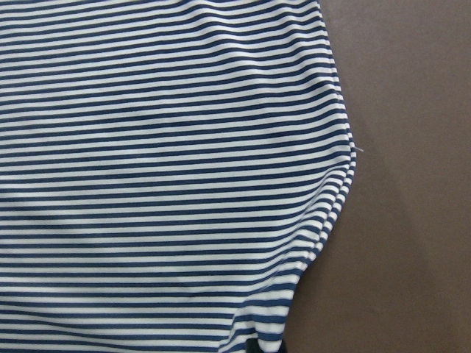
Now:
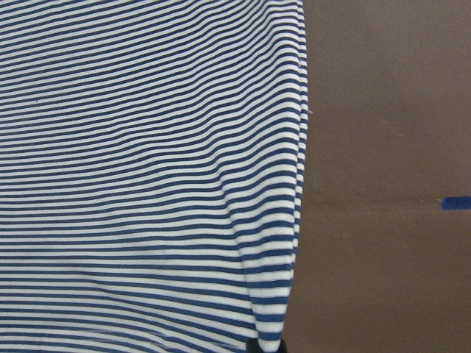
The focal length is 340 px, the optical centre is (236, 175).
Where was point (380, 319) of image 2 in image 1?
out of view
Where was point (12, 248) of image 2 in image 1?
out of view
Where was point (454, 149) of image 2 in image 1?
out of view
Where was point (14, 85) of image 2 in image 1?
out of view
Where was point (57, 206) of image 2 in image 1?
out of view
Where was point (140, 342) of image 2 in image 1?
out of view
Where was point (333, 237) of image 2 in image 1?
out of view
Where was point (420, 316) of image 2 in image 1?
out of view
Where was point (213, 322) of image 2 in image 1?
out of view
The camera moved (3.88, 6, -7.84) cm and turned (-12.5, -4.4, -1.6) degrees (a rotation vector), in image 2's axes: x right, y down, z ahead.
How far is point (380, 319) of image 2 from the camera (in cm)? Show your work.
In image 1: out of view, so can't triangulate
Depth by eye ≈ 28.7 cm
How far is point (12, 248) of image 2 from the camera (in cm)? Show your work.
In image 1: out of view, so can't triangulate
Depth by eye ≈ 26.0 cm
